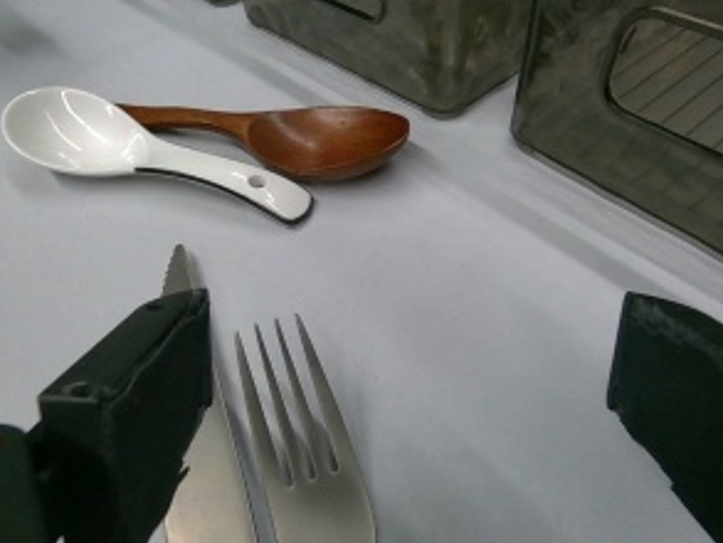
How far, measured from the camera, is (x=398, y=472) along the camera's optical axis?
0.132 metres

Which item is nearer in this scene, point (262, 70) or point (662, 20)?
point (662, 20)

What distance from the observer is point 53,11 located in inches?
13.08

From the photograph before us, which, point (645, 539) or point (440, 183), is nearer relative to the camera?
point (645, 539)

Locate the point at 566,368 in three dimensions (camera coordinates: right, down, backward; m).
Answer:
(0.056, 0.027, -0.146)

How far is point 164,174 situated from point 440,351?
0.122 metres

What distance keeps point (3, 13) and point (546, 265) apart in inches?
14.49

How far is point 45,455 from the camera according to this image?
0.061m

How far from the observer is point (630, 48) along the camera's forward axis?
0.151 metres

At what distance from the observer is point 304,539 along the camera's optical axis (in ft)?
0.402

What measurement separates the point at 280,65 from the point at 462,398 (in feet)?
0.630

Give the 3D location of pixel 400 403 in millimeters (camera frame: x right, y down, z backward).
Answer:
(11, 35, -143)

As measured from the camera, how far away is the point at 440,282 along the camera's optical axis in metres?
0.169

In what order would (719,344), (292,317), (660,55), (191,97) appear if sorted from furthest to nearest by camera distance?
(191,97), (660,55), (292,317), (719,344)

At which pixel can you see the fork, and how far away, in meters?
[312, 467], 0.134 meters

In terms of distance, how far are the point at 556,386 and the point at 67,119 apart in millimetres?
213

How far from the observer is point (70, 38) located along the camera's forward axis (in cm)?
30.6

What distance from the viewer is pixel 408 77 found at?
220mm
